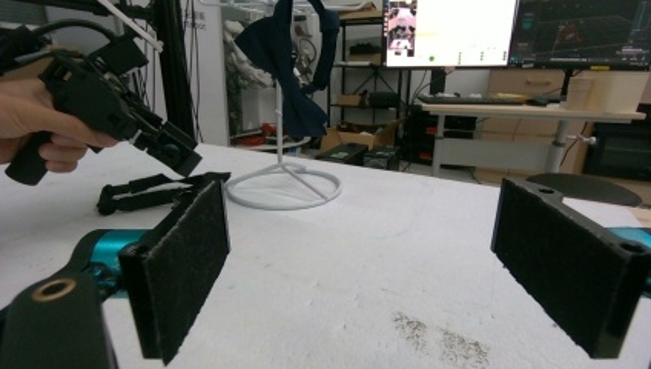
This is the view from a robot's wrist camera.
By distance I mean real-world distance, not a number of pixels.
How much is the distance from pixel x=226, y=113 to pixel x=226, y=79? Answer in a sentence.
Measured point to point, pixel x=226, y=113 and pixel x=226, y=79 are 0.35 m apart.

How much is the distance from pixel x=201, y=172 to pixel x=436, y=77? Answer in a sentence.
Measured point to point, pixel x=201, y=172 and pixel x=436, y=77 are 1.61 m apart.

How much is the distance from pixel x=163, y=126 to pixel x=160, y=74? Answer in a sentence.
Measured point to point, pixel x=163, y=126 and pixel x=160, y=74 are 1.49 m apart.

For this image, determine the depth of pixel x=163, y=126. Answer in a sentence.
Along the camera's viewing axis, pixel x=163, y=126 is 0.34 m out.

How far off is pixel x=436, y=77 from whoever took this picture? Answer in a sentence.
The photo places pixel x=436, y=77 at a depth of 1.77 m.

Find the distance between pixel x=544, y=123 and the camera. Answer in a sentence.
From the viewpoint of this photo, pixel x=544, y=123 is 2.16 m away.

